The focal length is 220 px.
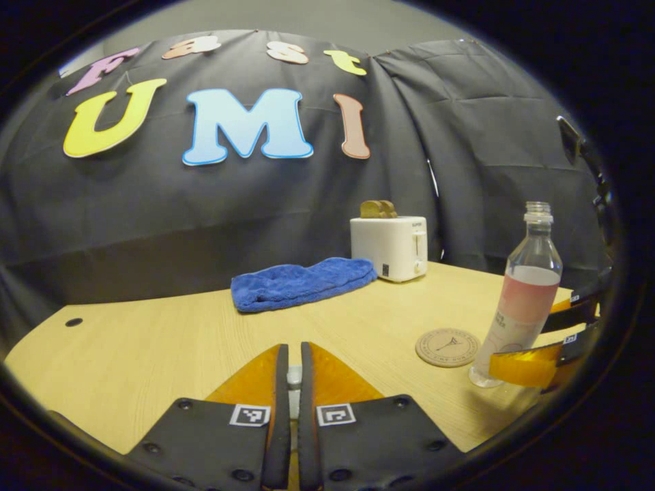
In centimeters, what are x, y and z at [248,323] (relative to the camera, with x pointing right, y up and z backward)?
(-14.0, -16.1, -35.1)

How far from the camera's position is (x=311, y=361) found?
0.351 ft

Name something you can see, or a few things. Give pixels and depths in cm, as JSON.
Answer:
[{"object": "white lid knob", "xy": [294, 376], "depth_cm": 9.2}]

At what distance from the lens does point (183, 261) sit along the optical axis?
467 millimetres

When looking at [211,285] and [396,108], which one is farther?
[396,108]

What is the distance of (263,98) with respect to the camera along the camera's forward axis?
20.86 inches

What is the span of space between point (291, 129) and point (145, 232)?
21.31 inches

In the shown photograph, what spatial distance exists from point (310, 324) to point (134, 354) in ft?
1.017

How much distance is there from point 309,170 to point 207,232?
360 millimetres

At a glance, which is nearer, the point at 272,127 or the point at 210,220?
the point at 210,220

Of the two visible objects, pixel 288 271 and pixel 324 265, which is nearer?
pixel 288 271

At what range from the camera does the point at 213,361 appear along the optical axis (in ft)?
0.736

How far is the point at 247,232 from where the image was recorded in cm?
54.6

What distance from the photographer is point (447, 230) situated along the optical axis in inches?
31.98

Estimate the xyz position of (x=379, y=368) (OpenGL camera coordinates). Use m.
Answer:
(0.069, -0.165, -0.219)

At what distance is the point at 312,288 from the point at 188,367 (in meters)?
0.310

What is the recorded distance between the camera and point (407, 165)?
83.0 centimetres

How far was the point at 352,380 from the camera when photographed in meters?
0.089
